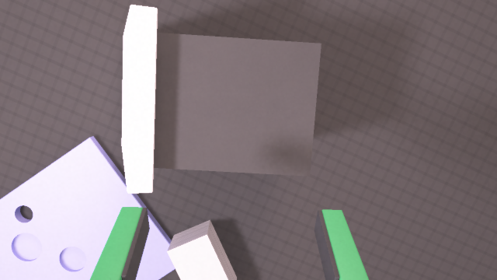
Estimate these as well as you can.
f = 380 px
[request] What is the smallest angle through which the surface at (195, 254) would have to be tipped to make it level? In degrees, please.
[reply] 0
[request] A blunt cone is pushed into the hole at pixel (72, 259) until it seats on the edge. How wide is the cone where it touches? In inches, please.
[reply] 0.9
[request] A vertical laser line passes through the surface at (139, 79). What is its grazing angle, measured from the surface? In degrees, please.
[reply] 72
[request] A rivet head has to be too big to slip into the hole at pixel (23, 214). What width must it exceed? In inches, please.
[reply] 0.6
